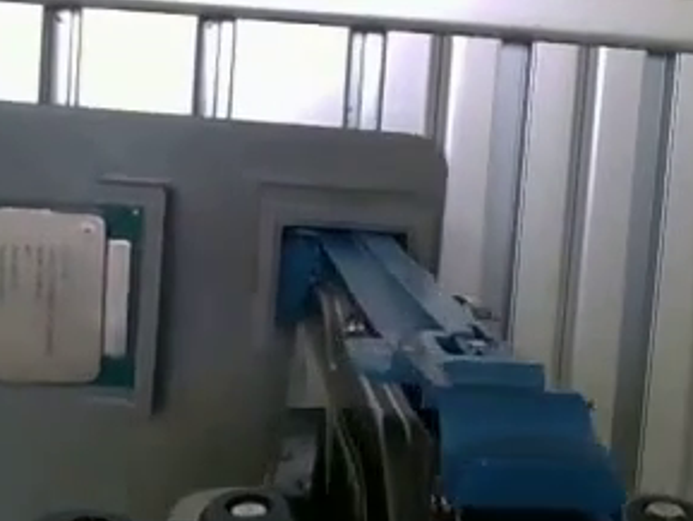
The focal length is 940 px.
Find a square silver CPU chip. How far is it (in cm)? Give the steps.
Location: (25, 301)
Opposite edges: (21, 383), (27, 210)
Span in the image = √((27 − 21)² + (383 − 210)²) = 173 px
True span ≈ 4.3 cm
Depth = focal length × true span / span in the image = 940 × 4.3 / 173 = 23.4 cm
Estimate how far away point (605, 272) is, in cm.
25.9
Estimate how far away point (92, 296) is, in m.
0.23
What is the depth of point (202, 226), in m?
0.24
